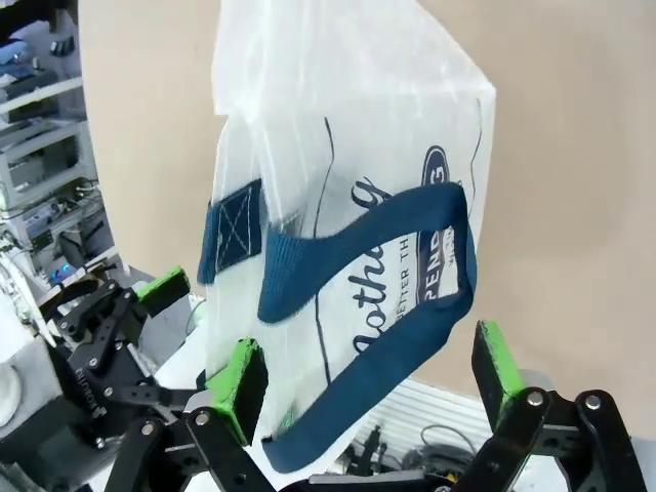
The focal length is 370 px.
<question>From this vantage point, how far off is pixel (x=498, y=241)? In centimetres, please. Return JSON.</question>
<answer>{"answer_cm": 35.8}</answer>
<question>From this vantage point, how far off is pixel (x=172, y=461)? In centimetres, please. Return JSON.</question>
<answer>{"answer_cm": 9.0}</answer>
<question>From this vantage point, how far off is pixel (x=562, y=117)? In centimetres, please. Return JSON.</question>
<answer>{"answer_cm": 27.4}</answer>
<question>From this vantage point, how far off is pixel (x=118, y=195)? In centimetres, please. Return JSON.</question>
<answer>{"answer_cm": 65.9}</answer>
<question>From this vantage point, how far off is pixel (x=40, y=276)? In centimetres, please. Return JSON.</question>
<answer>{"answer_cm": 198.4}</answer>
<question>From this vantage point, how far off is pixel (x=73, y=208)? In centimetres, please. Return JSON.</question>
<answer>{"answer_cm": 200.9}</answer>
